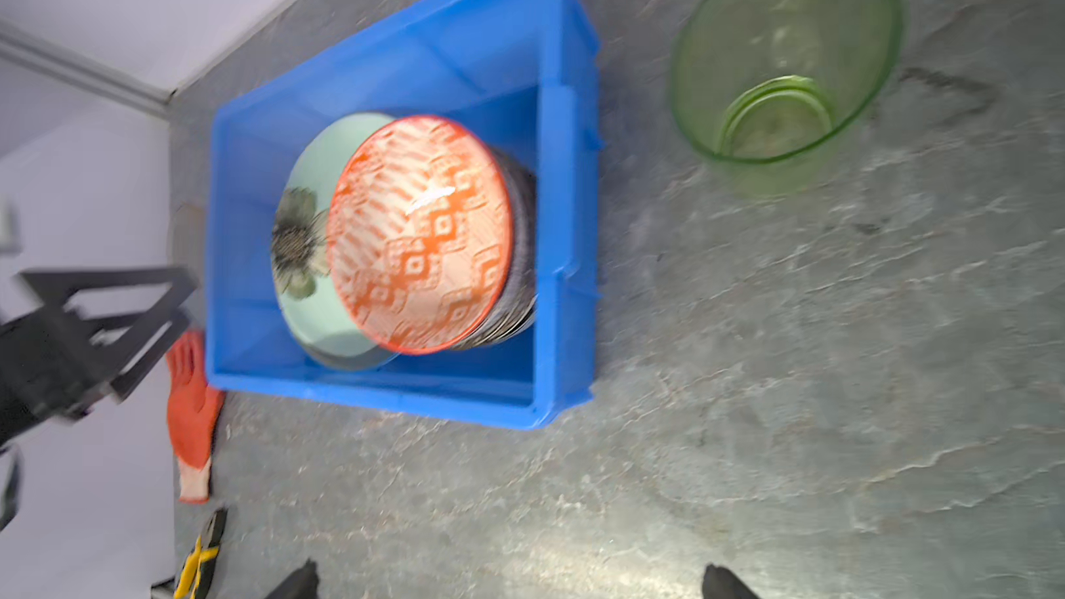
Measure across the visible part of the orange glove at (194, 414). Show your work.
True span ≈ 22.0 cm
Edges: (193, 331), (197, 502)
Apparent span = √((197 − 193)² + (502 − 331)²) = 171 px
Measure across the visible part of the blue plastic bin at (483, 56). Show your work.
True span ≈ 24.1 cm
Edges: (400, 411), (406, 9)
Apparent span = √((406 − 400)² + (411 − 9)²) = 402 px
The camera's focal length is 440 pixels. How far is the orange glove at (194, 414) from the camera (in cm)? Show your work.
Distance from the camera = focal length × true span ÷ apparent span = 440 × 22.0 ÷ 171 = 56.6 cm
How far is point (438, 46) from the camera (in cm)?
30.2
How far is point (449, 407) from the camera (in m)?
0.259
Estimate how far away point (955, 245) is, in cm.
22.0
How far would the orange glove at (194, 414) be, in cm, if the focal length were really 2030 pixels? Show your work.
Distance from the camera = focal length × true span ÷ apparent span = 2030 × 22.0 ÷ 171 = 261.2 cm
